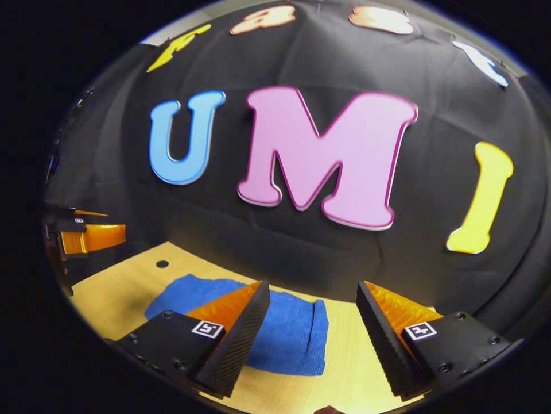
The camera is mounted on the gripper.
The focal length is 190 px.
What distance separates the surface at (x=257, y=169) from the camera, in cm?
Approx. 40.7 cm
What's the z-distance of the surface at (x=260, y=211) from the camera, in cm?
Approx. 45.0 cm
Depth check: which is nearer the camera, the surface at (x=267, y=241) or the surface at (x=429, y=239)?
The surface at (x=429, y=239)
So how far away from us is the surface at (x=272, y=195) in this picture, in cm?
Approx. 41.5 cm
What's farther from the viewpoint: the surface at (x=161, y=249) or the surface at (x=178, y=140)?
The surface at (x=161, y=249)
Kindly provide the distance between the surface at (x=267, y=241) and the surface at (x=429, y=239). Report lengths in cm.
Approx. 41.1 cm
